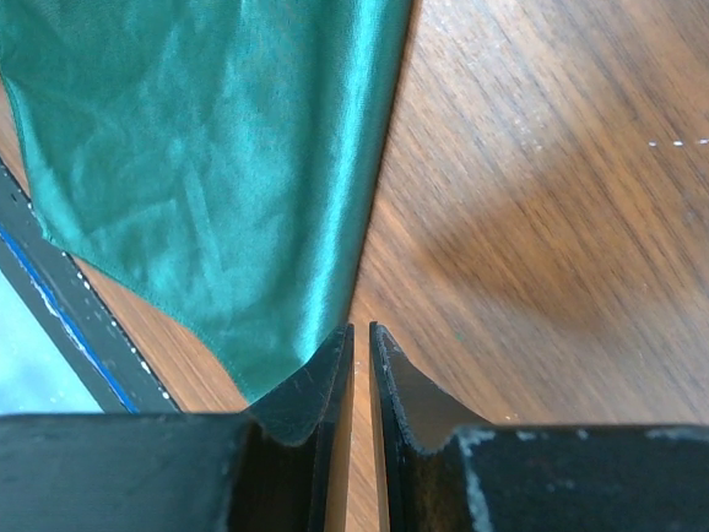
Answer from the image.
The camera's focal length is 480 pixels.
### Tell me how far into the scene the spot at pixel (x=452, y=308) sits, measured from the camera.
About 17.1 centimeters.

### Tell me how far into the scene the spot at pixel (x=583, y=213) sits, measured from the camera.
About 13.2 centimeters.

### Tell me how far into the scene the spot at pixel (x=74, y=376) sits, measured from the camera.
About 40.9 centimeters.

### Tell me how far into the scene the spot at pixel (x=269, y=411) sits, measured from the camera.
About 8.0 centimeters.

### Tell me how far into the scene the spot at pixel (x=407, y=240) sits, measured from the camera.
About 16.9 centimeters.

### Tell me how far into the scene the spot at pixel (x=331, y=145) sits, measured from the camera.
About 16.7 centimeters.

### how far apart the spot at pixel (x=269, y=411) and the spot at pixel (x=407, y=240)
Roughly 10.0 centimeters in a straight line.

